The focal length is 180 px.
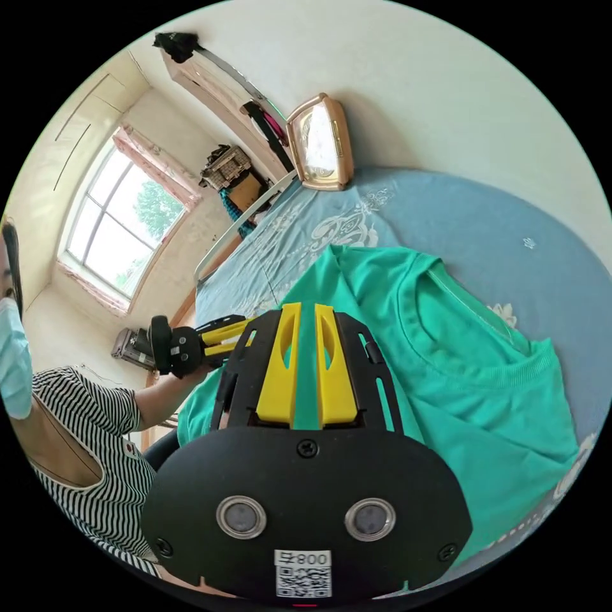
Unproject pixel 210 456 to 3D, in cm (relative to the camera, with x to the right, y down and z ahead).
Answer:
(-3.0, 4.4, 3.8)

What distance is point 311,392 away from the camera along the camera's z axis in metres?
0.25

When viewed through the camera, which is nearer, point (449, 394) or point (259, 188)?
point (449, 394)

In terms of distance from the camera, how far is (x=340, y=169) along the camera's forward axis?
0.46m

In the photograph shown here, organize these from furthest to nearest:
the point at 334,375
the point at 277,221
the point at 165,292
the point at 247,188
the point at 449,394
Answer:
the point at 165,292 → the point at 247,188 → the point at 277,221 → the point at 449,394 → the point at 334,375

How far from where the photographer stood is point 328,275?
1.102 ft

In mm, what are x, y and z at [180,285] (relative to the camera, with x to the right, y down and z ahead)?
(-2345, -470, 2777)

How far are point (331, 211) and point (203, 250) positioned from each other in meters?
2.88

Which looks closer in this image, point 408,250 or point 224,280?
point 408,250

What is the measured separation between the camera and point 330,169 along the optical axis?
52.8cm

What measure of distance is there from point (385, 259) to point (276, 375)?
0.28 metres

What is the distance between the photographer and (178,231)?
2203 mm

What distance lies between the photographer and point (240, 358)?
0.08 meters

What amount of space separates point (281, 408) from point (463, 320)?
9.44 inches

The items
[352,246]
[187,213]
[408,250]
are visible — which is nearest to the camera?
[408,250]

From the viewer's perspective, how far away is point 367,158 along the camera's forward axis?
480mm

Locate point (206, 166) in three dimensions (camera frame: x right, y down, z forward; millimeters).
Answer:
(-1094, -1553, 1363)

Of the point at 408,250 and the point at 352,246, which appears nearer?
the point at 408,250

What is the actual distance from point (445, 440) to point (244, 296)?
0.59 meters

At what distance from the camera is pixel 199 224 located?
7.542 ft

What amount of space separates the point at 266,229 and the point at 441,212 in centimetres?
67.9

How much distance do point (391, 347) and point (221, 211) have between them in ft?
9.84

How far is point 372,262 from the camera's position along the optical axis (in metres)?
0.29
